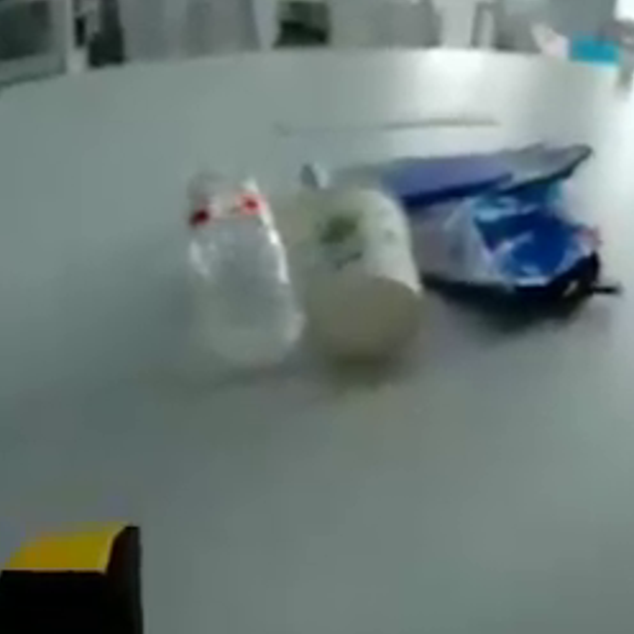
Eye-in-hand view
<question>Express, in the camera's frame, the shift needed to bring the white cup at <361, 282> to the location of the plastic bottle at <249, 313>: left/right, up/down, forward/back. [mm] Positive means right and up and forward.</question>
<answer>(-56, -15, 6)</answer>
<question>Is the white cup narrow enough to fit between gripper fingers opened all the way to 100 mm? True or false?</question>
<answer>true</answer>
